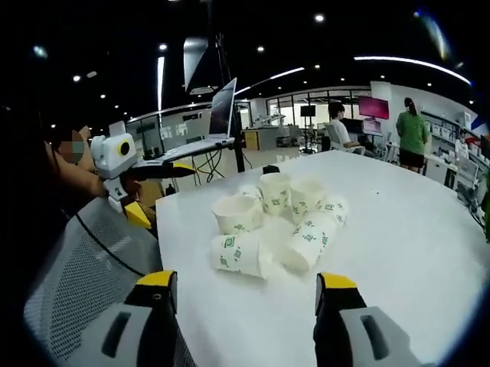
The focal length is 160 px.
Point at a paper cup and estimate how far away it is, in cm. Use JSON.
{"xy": [274, 183], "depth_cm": 33.8}
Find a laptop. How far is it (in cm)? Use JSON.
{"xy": [222, 106], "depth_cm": 60.3}
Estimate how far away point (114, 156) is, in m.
0.19
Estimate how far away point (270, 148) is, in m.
5.12
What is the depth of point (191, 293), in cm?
20.1
